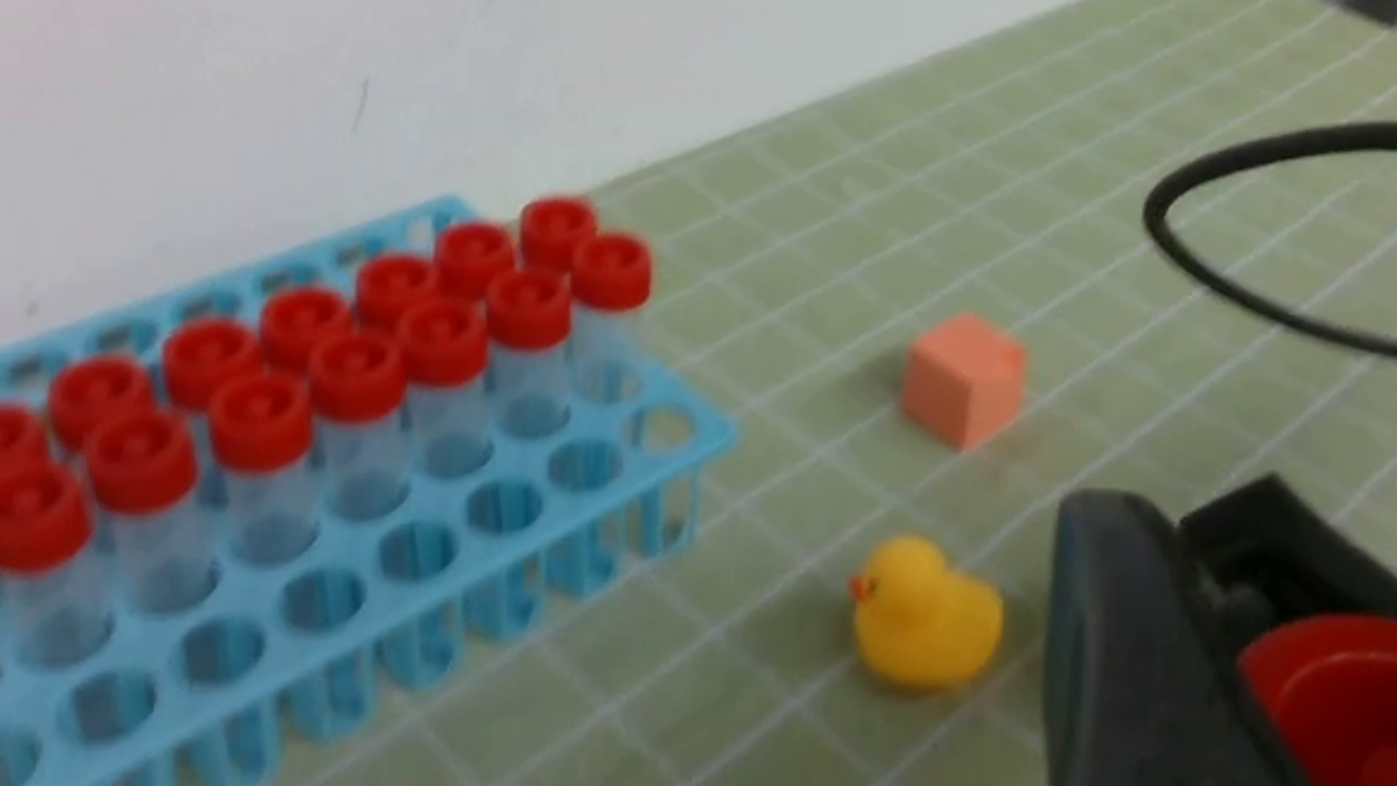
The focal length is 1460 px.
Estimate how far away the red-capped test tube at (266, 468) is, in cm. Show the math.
True size ≈ 2.5 cm
Opposite edges: (225, 471), (311, 466)
Size in the image = sqrt((311 - 225)^2 + (471 - 466)^2) = 86 px
Distance from the camera = focal length * true size / size in the image = 1460 * 2.5 / 86 = 42.4 cm
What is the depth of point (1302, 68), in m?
0.966
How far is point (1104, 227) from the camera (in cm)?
77.4
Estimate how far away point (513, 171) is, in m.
0.716
